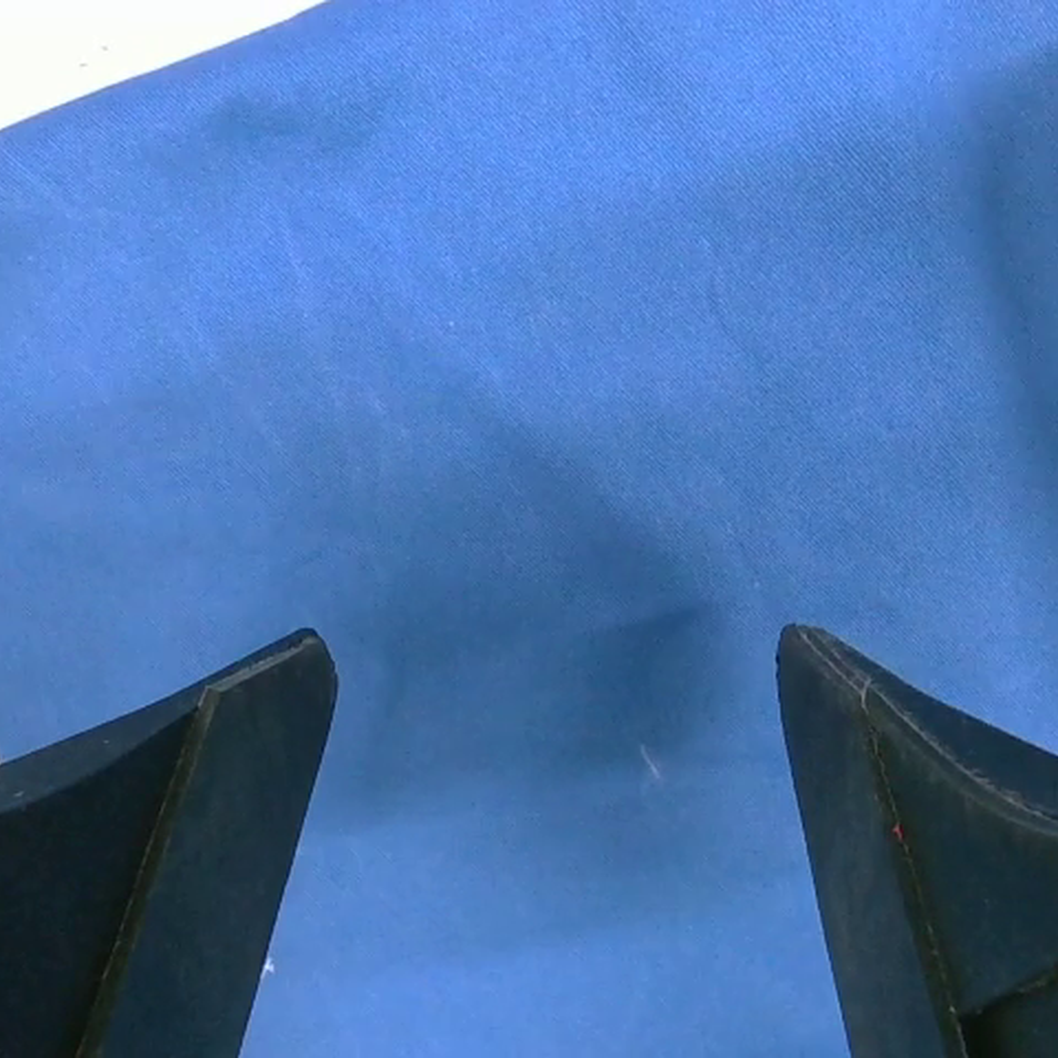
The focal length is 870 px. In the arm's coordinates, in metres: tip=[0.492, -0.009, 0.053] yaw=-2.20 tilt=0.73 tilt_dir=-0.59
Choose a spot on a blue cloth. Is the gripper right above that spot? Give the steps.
Blue cloth: pixel (545, 351)
Going straight down, the gripper lands at: (563, 611)
Error right in the image ≈ -0.003 m
Error up in the image ≈ 0.052 m
Image right, in the arm's axes = (cos(yaw), sin(yaw)) = (cos(-2.20), sin(-2.20)) = (-0.589, -0.808)
Image up, in the arm's axes = (-sin(yaw), cos(yaw)) = (0.808, -0.589)
Move = error right × image right + error up × image up = -0.003 × (-0.589, -0.808) + 0.052 × (0.808, -0.589) = (0.044, -0.028) m
Goal = tip + move = (0.492, -0.009) + (0.044, -0.028) = (0.536, -0.037) m
Distance to move = √(0.044² + (-0.028)²) = 0.052 m
Lined up (within 0.02 m)? 0.052 ≥ 0.02, so no
